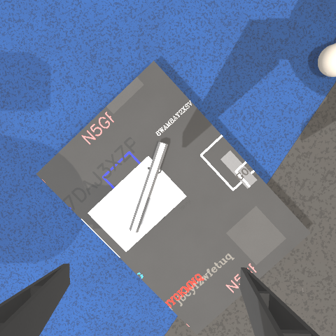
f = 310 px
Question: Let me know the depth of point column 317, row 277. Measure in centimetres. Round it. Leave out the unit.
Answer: 26

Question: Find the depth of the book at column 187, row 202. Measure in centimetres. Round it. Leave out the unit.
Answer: 25

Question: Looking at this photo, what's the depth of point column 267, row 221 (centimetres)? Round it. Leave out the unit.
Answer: 25

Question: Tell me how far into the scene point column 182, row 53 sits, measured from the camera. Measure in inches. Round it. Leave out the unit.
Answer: 10

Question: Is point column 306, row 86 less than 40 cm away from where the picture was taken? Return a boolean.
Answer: true

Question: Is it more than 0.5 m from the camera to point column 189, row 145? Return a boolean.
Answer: false

